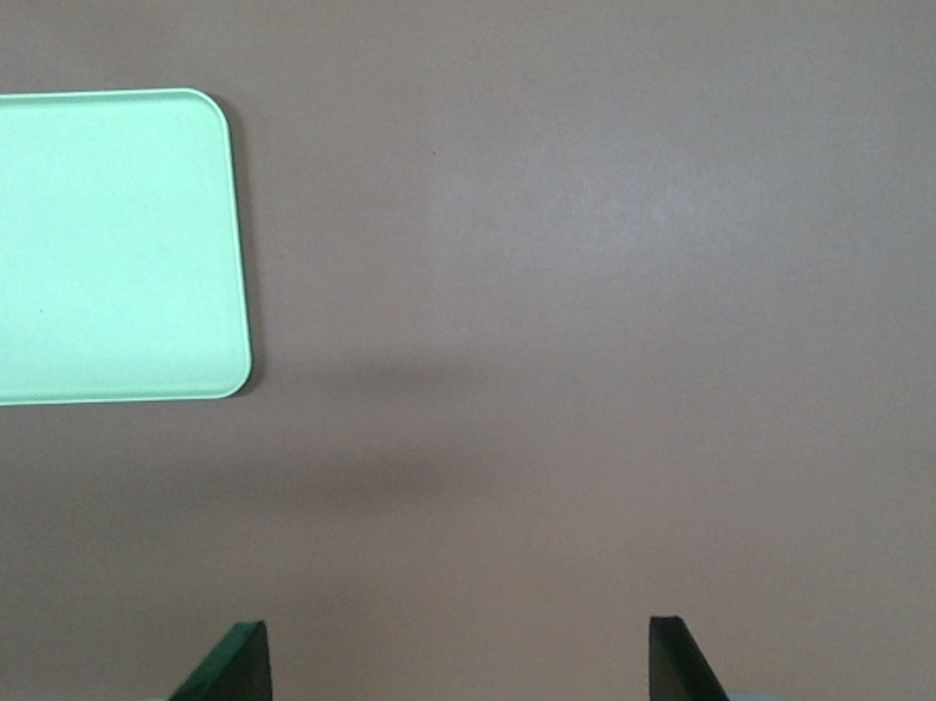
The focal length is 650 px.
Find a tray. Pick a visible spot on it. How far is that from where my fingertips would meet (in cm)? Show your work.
Where the fingertips would meet: pixel (460, 628), depth ≈ 16.4 cm
Tray: pixel (104, 264), depth ≈ 57.2 cm
Forward = object depth - fingertip depth = 57.2 - 16.4 = 40.8 cm
Right of the fingertips ≈ -34.6 cm
Down from the fingertips ≈ -17.5 cm
Distance = sqrt(forward^2 + right^2 + down^2) = sqrt(40.8^2 + (-34.6)^2 + (-17.5)^2) = 56.3 cm
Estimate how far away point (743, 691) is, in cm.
63.4
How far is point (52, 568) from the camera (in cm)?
62.6
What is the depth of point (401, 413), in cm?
59.3
